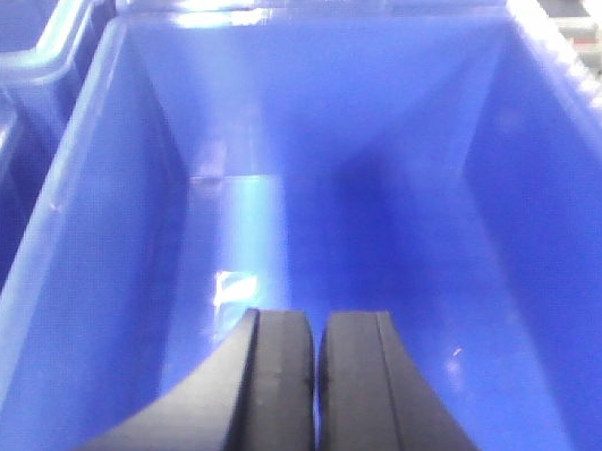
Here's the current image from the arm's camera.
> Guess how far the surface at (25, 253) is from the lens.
Roughly 28.7cm from the viewpoint.
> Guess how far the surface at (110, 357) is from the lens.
Roughly 36.8cm from the viewpoint.
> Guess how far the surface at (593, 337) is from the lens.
Roughly 36.4cm from the viewpoint.
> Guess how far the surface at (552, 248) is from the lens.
Roughly 41.4cm from the viewpoint.
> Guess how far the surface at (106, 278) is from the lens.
Roughly 36.6cm from the viewpoint.
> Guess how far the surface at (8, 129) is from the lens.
Roughly 37.2cm from the viewpoint.
